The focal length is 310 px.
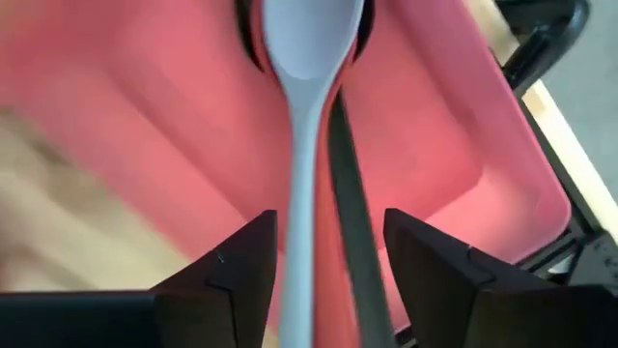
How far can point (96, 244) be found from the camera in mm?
247

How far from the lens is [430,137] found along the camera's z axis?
22.6 centimetres

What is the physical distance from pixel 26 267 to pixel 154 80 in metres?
0.191

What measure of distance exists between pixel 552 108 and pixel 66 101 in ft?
1.111

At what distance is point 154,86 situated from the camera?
0.207 m

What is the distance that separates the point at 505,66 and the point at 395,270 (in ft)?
0.556

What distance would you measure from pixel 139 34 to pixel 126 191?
0.112 m

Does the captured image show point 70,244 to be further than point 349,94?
Yes

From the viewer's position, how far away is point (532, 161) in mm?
184

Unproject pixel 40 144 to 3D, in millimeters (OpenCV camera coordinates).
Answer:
(-187, -19, 218)

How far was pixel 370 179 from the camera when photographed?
0.236 m

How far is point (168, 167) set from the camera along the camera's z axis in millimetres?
228

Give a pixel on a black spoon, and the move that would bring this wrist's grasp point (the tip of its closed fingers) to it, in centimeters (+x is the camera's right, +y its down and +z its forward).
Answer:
[352, 217], offset (1.6, 0.8, 7.5)

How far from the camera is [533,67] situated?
18.0 centimetres

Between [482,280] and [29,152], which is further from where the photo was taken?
[29,152]

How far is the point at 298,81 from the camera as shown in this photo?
16.5cm

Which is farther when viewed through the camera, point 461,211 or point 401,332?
point 401,332

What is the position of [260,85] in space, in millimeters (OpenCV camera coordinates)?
(-31, -57, 208)

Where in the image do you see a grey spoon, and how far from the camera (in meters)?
(300, 115), 0.168 meters
